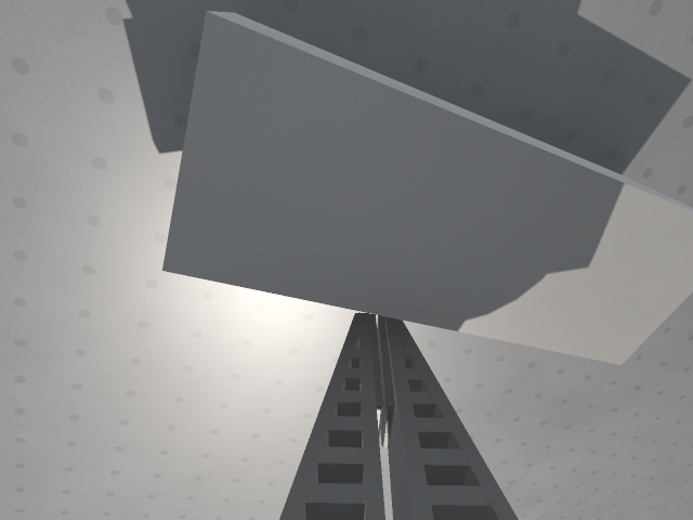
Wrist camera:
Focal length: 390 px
Q1. The spot at pixel (485, 442) vs the block located at (412, 205): is the first one farther from the camera? Reply YES or NO.
A1. YES

Q2. Can you tell how far the spot at pixel (636, 398) is from the camera? Give it in meters.
A2. 0.218 m

Q3. How much distance lies between the spot at pixel (636, 398) and the block located at (412, 205), point to point? Give it in meters.
A3. 0.222 m

Q4. Let me know the depth of the spot at pixel (678, 55). Give it in meters.
A4. 0.119 m

Q5. Estimate how far from the lens the spot at pixel (671, 488) is. Give it in meters.
A5. 0.292 m

